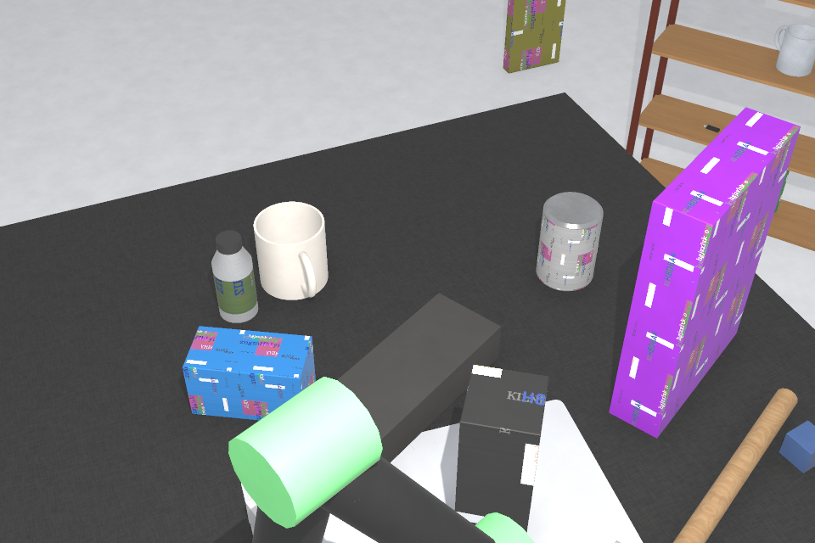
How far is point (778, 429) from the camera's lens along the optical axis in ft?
3.56

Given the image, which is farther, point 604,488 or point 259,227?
point 259,227

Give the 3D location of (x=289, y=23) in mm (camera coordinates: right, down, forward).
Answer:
(-389, -817, 3267)

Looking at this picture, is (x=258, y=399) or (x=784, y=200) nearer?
(x=258, y=399)

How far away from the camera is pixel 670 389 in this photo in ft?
3.42

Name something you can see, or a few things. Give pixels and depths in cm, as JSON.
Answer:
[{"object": "box", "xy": [421, 369], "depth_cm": 109.9}, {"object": "block", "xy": [800, 446], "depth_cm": 105.0}]

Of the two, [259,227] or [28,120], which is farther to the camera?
[28,120]

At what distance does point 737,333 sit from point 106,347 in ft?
2.52

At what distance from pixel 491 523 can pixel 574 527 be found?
0.822 feet

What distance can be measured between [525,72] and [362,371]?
2104 mm

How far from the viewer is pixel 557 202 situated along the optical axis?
1.24 meters

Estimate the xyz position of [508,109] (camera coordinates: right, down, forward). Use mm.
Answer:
(163, -263, 1605)

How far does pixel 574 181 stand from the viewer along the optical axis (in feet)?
4.78

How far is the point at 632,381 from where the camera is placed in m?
1.07

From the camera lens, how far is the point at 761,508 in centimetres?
102.8

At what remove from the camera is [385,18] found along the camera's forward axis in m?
3.29

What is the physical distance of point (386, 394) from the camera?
42.21 inches

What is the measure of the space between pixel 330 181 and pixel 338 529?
59.7 centimetres
